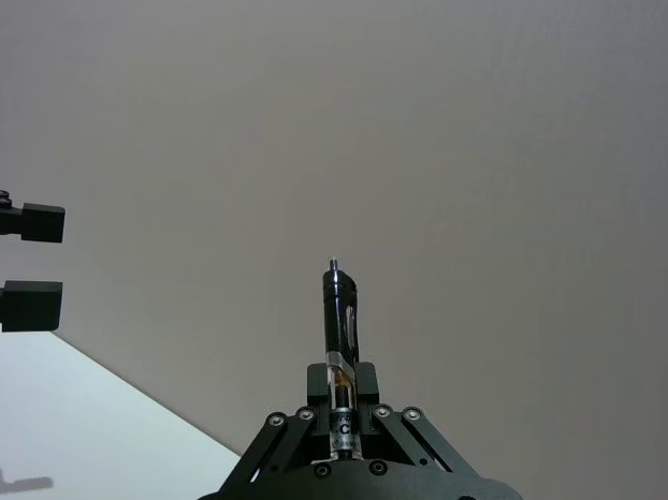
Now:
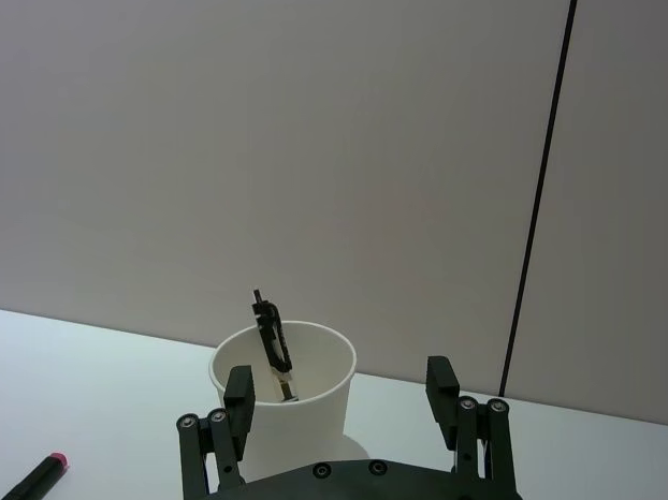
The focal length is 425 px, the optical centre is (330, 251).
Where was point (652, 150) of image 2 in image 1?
out of view
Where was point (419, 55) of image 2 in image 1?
[629, 176]
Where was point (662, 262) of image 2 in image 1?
out of view
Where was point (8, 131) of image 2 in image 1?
[128, 149]
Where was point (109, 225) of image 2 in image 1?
[181, 271]
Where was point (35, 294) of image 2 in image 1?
[77, 320]
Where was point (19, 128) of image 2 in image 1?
[140, 149]
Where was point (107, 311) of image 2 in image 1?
[139, 366]
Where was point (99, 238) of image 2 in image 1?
[165, 282]
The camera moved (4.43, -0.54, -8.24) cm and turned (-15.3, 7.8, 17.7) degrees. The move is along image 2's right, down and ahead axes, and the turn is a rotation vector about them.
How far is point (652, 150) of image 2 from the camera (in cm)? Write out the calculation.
Same point in image 1: out of view, so can't triangulate
Estimated depth ≈ 30.6 cm
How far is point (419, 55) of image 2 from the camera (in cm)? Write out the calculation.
Same point in image 1: (629, 176)
Lens distortion: small
With the camera's turn undone = (629, 176) rotated by (15.3, -7.8, -17.7) degrees = (523, -22)
Disparity in x = 523 - 419 = 104 px
Pixels from centre = 523 - 330 = 193 px
Depth = (focal length × move right - pixels from centre × move ahead) / disparity = (425 × 4.43 - 193 × (-8.24)) / 104 = (1882.75 - (-1590.32)) / 104 = 3473.07 / 104 = 33.4 cm
